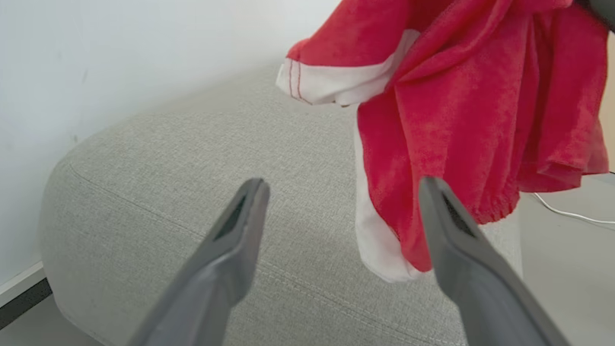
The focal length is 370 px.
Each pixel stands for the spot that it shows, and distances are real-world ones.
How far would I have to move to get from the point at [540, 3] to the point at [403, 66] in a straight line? Around 58 mm.
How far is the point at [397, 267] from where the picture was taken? Around 201 mm.
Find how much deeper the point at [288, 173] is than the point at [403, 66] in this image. Around 263 mm.
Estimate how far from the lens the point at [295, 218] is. Around 374 mm.
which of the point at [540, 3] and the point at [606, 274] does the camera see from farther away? The point at [606, 274].
